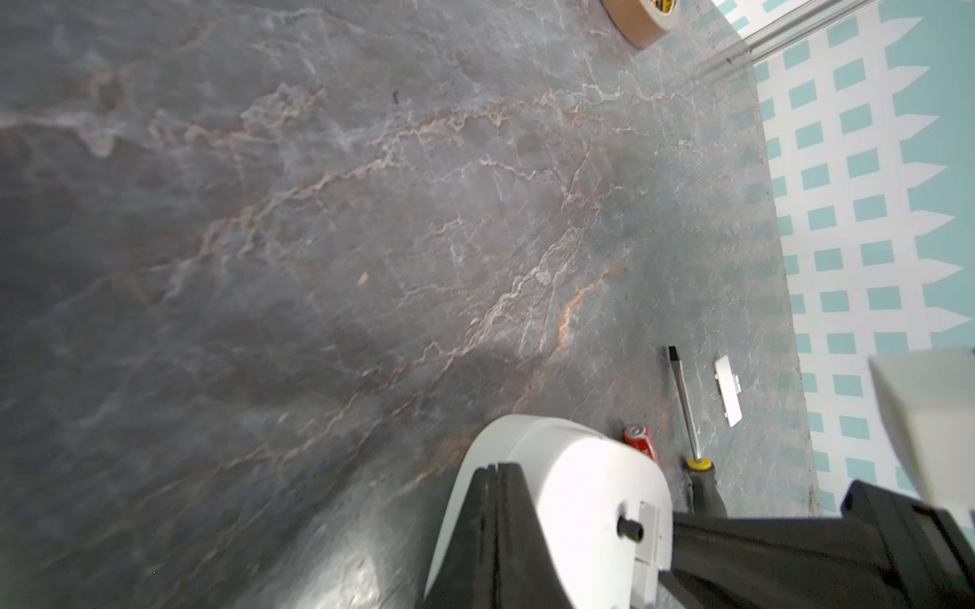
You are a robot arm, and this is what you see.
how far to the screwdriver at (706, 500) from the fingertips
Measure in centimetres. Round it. 20
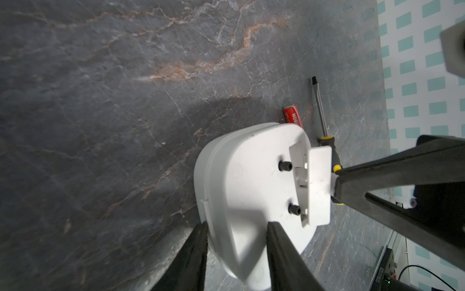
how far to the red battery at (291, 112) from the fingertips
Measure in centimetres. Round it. 12
